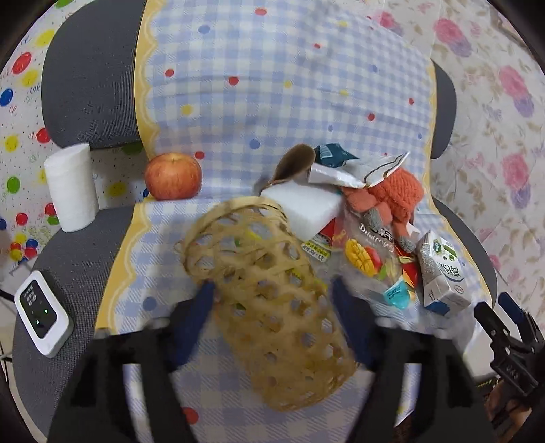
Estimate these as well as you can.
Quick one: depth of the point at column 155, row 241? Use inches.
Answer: The point at column 155, row 241 sits about 8.5 inches away.
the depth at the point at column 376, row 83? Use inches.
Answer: I'd estimate 10.7 inches.
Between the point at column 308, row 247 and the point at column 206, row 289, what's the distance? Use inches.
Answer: Looks like 5.3 inches.
